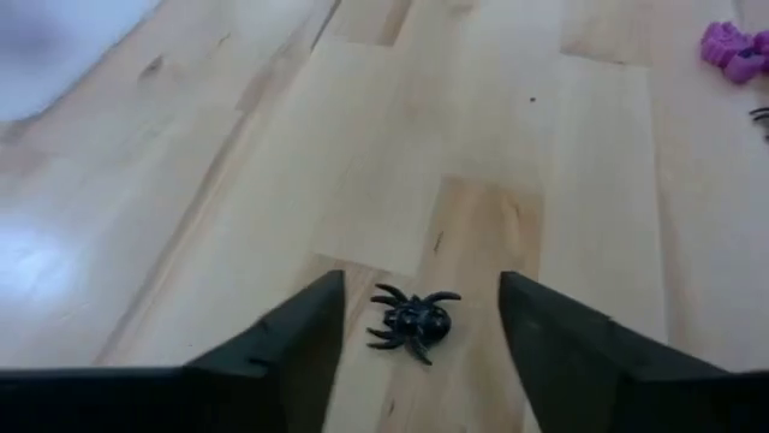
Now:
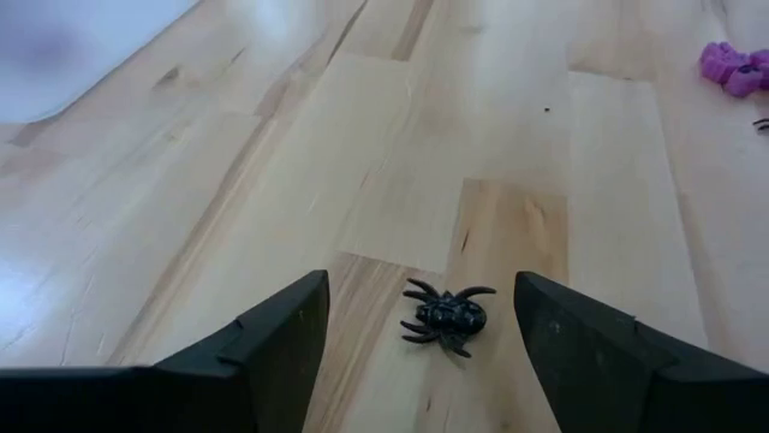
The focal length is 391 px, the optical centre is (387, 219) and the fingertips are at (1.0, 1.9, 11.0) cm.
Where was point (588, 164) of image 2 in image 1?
[569, 159]
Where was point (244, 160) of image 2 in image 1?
[225, 157]
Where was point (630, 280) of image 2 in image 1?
[599, 283]
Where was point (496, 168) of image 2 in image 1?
[474, 164]
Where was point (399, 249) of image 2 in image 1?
[372, 251]
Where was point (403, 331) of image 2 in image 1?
[369, 337]
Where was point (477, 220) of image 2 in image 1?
[451, 220]
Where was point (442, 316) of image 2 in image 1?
[410, 320]
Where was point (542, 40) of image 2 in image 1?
[535, 19]
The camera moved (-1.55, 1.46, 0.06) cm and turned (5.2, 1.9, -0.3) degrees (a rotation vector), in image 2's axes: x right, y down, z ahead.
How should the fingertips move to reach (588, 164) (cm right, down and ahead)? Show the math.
In image 1: (569, 159)
Lens distortion: small
Without the rotation = (569, 159) rotated by (-5.2, -1.9, 0.3) degrees = (552, 196)
Disparity in x = 552 - 588 = -36 px
Pixels from centre = 552 - 387 = 165 px
Depth = (focal length * move right - pixels from centre * move ahead) / disparity = (391 * (-1.55) - 165 * 0.06) / (-36) = (-606.05 - 9.9) / (-36) = -615.95 / (-36) = 17.1 cm
Right of the camera = (x - centre x) * depth / focal length = (588 - 387) * 17.1 / 391 = 8.8 cm
Down from the camera = (y - centre y) * depth / focal length = (164 - 219) * 17.1 / 391 = -2.4 cm
From the fingertips = (right, down, depth) - fingertips = (8.8, -2.4, 17.1) - (1.0, 1.9, 11.0) = (7.8, -4.3, 6.1) cm
Between the fingers? no
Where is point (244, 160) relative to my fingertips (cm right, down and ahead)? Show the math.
In image 1: (225, 157)
Lens distortion: small
Without the rotation = (225, 157) rotated by (-5.2, -1.9, 0.3) degrees = (212, 191)
Disparity in x = 212 - 244 = -32 px
Pixels from centre = 212 - 387 = -175 px
Depth = (focal length * move right - pixels from centre * move ahead) / disparity = (391 * (-1.55) - (-175) * 0.06) / (-32) = (-606.05 - (-10.5)) / (-32) = -595.55 / (-32) = 18.6 cm
Right of the camera = (x - centre x) * depth / focal length = (244 - 387) * 18.6 / 391 = -6.8 cm
Down from the camera = (y - centre y) * depth / focal length = (160 - 219) * 18.6 / 391 = -2.8 cm
From the fingertips = (right, down, depth) - fingertips = (-6.8, -2.8, 18.6) - (1.0, 1.9, 11.0) = (-7.8, -4.7, 7.6) cm
Between the fingers? no
